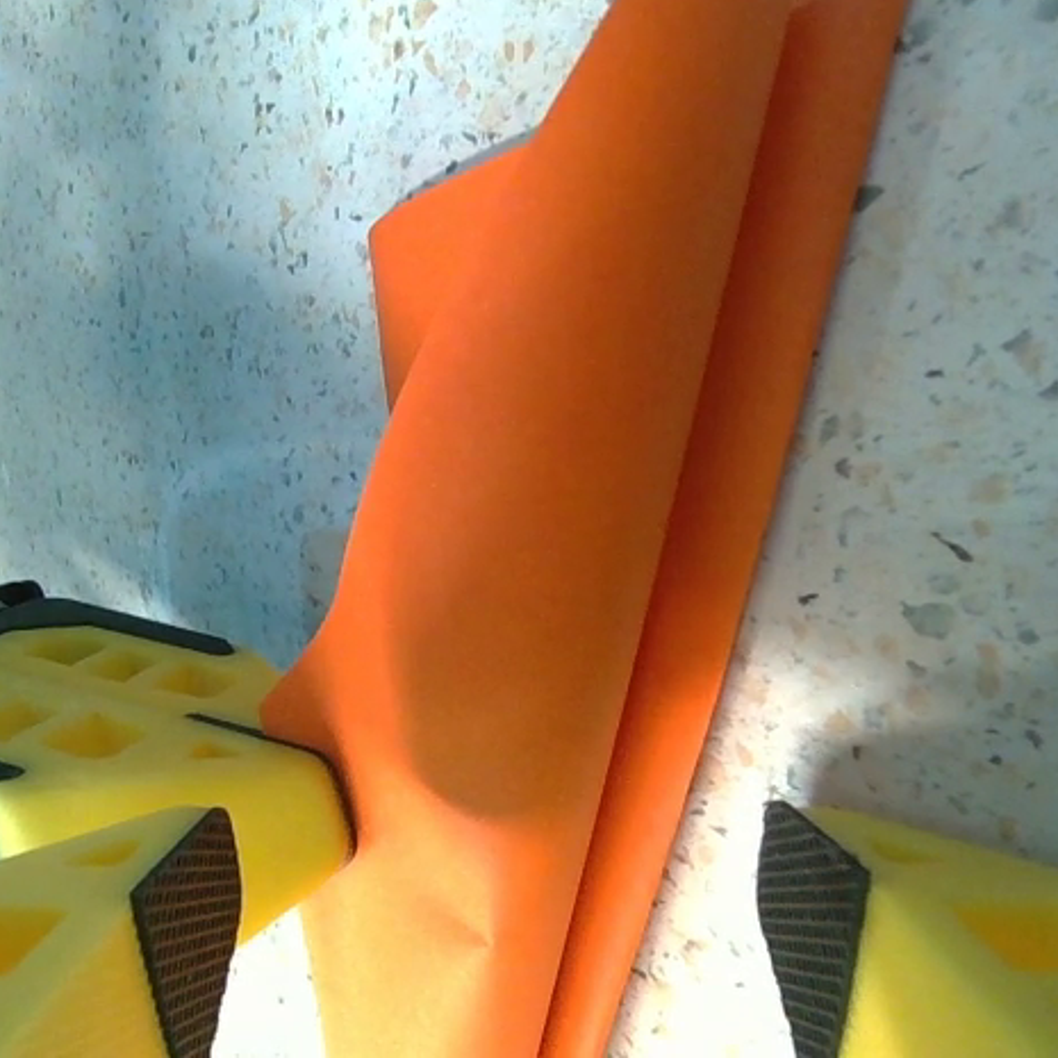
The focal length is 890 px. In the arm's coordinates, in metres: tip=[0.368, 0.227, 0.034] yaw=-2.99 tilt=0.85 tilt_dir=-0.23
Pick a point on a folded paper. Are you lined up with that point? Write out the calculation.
Folded paper: pixel (597, 465)
Going straight down, the gripper lands at: (545, 829)
Error right in the picture ≈ 0.007 m
Error up in the picture ≈ 0.040 m
Picture right, in the arm's axes = (cos(yaw), sin(yaw)) = (cos(-2.99), sin(-2.99)) = (-0.989, -0.151)
Picture up, in the arm's axes = (-sin(yaw), cos(yaw)) = (0.151, -0.989)
Move = error right * picture right + error up * picture up = 0.007 * (-0.989, -0.151) + 0.040 * (0.151, -0.989) = (-0.001, -0.041) m
Goal = tip + move = (0.368, 0.227) + (-0.001, -0.041) = (0.367, 0.186) m
Distance to move = sqrt((-0.001)^2 + (-0.041)^2) = 0.041 m
Lined up (within 0.02 m)? 0.041 >= 0.02, so no
